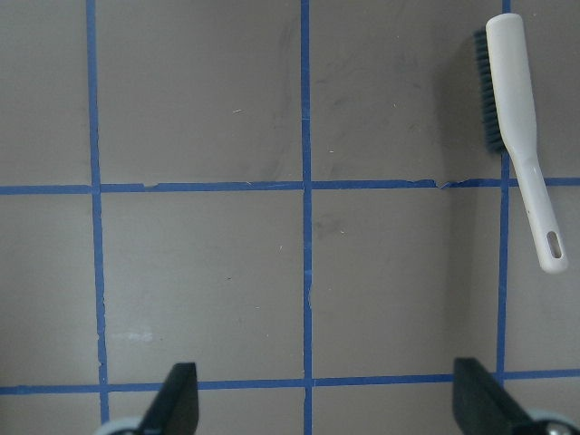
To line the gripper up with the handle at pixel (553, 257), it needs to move 25 cm to the right.
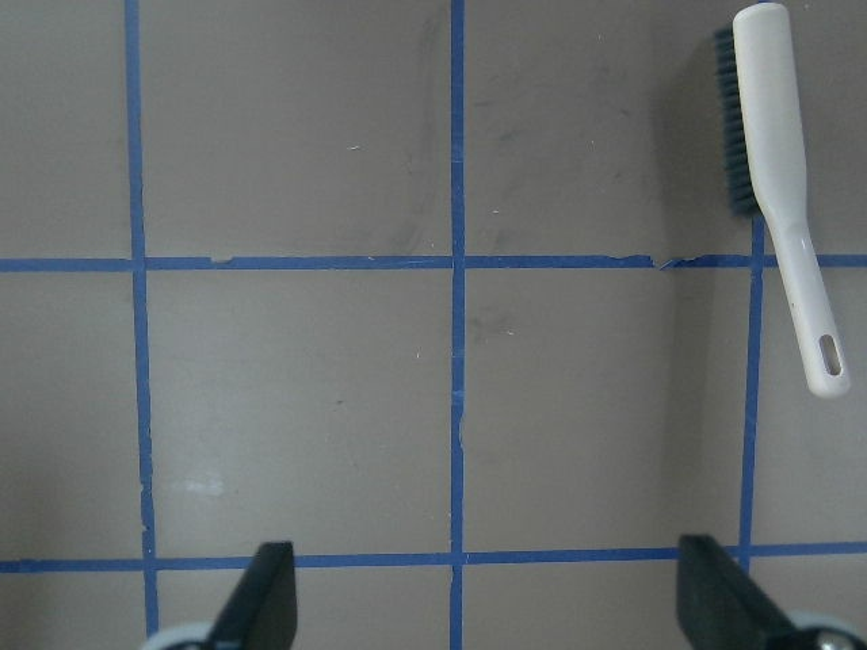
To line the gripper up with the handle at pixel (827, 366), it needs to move 25 cm to the right.
